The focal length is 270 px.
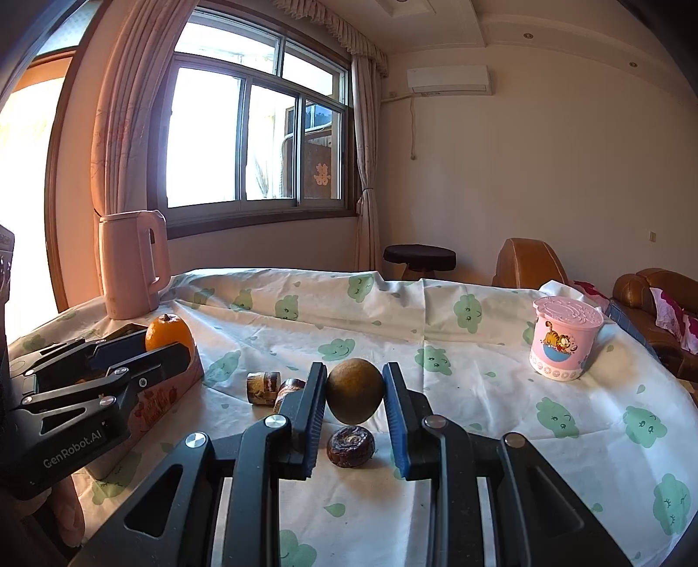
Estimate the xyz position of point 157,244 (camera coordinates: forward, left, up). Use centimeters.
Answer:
(41.0, 37.7, 11.0)

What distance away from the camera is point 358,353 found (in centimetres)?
33.7

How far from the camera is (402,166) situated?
2.32 metres

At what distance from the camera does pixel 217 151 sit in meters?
1.24

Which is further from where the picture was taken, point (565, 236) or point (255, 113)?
point (565, 236)

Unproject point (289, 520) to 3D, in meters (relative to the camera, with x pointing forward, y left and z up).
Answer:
(0.127, 0.041, -0.143)

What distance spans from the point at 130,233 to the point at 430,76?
104.59 inches

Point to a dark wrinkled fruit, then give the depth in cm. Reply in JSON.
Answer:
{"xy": [351, 445], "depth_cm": 17.1}

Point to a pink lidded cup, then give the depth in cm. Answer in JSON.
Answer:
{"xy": [565, 344], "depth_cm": 23.6}

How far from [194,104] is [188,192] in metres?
0.54

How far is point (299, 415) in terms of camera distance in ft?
0.27

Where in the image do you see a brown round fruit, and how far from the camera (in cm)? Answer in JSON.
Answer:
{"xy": [354, 390], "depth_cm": 10.4}

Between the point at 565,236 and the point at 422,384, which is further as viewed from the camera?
the point at 565,236

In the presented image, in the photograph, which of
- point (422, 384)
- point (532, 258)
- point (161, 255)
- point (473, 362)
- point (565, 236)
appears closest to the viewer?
point (422, 384)

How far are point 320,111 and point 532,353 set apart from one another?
2365mm

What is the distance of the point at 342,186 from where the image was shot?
222.0cm

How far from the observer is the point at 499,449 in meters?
0.06

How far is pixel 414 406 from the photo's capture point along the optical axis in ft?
0.29

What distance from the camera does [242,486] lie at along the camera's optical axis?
0.05 meters

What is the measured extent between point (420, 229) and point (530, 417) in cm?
239.5
